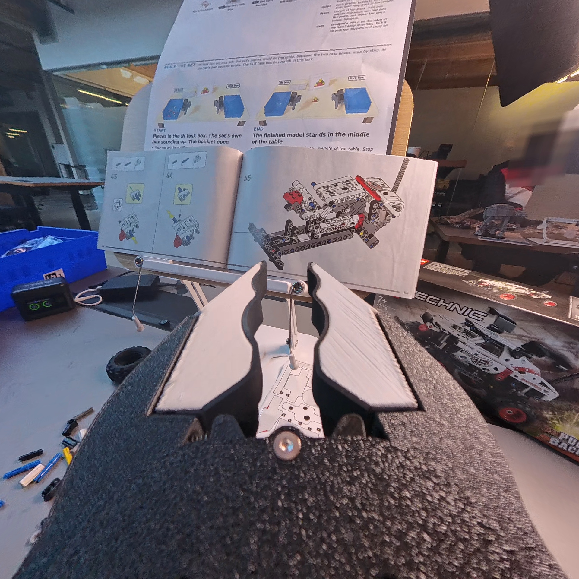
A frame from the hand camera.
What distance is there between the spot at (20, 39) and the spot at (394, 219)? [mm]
7454 mm
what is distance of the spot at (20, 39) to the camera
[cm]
416.2 cm
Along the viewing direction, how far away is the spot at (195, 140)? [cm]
27.8 cm
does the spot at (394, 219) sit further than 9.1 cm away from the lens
yes
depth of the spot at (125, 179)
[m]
0.301 m
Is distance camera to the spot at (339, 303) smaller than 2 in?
no
